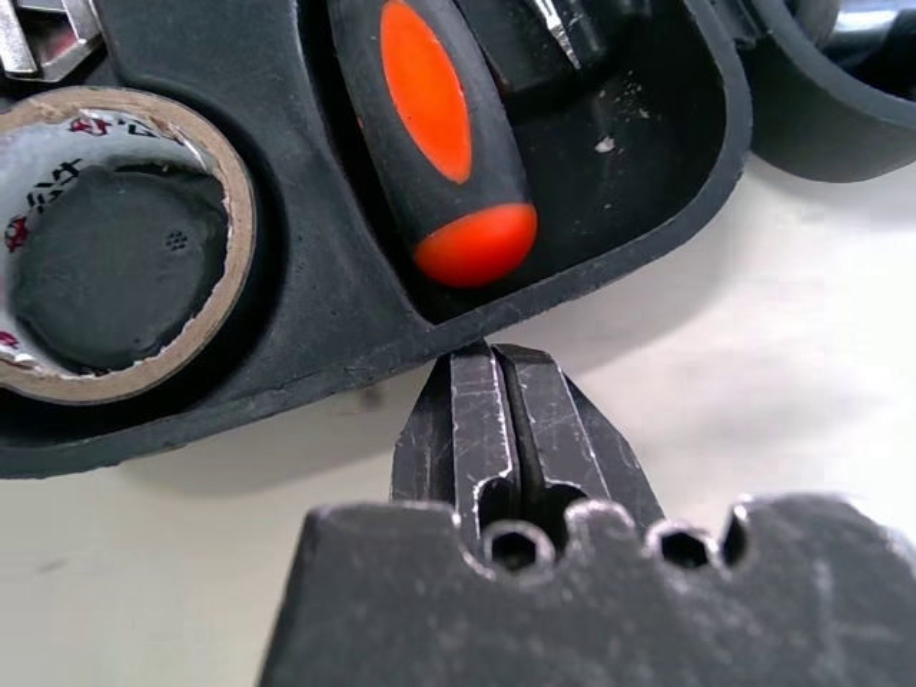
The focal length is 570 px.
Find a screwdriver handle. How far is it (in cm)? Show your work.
Pixel: (438, 143)
Opposite edges: (371, 155), (503, 107)
Size in pixels = √((503 − 371)² + (155 − 107)²) = 140 px
True size ≈ 2.6 cm
Distance from the camera = focal length × true size ÷ size in pixels = 570 × 2.6 ÷ 140 = 10.6 cm
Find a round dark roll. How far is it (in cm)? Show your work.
Pixel: (115, 256)
Opposite edges: (46, 348), (197, 173)
Size in pixels = √((197 − 46)² + (348 − 173)²) = 231 px
True size ≈ 4.4 cm
Distance from the camera = focal length × true size ÷ size in pixels = 570 × 4.4 ÷ 231 = 10.9 cm
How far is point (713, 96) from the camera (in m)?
0.103
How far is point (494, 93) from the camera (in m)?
0.106
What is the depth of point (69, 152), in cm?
11.1
